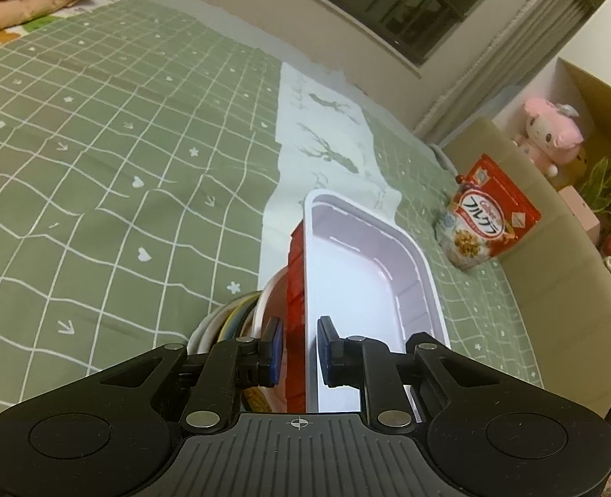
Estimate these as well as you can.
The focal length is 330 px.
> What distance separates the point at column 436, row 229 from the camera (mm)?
776 mm.
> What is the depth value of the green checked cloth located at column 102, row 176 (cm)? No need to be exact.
29 cm.
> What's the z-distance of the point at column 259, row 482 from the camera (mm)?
43 mm.
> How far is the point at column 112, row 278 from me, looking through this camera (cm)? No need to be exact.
24 cm.
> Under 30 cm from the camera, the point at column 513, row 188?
No.
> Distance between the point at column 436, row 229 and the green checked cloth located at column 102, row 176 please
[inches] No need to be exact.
29 in.
